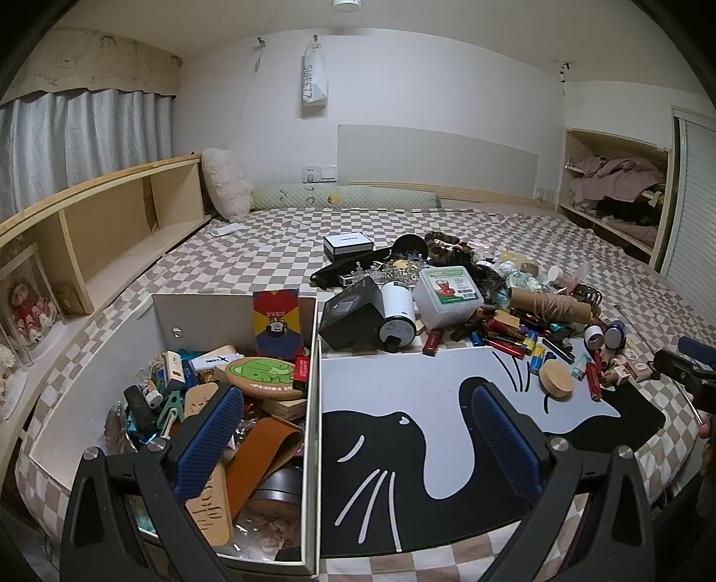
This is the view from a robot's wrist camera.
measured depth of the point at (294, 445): 8 inches
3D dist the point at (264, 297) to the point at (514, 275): 22 inches
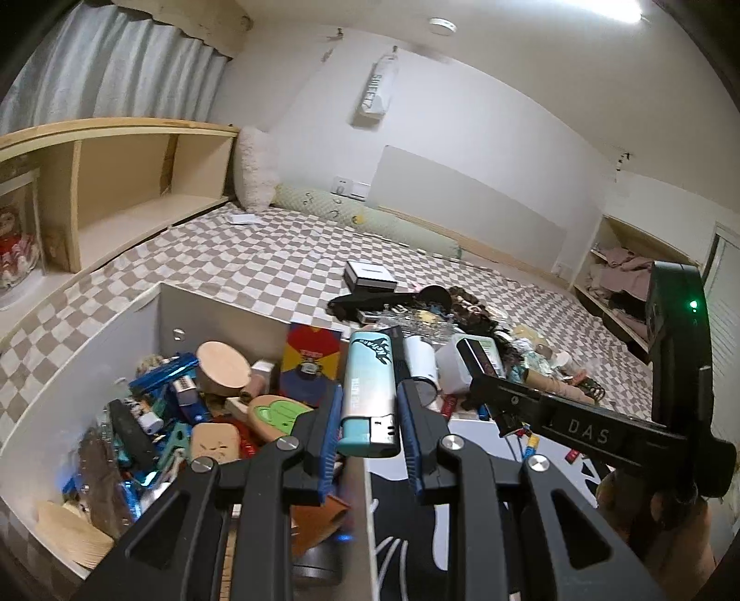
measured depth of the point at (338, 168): 46 inches
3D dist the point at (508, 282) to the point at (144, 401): 54 inches
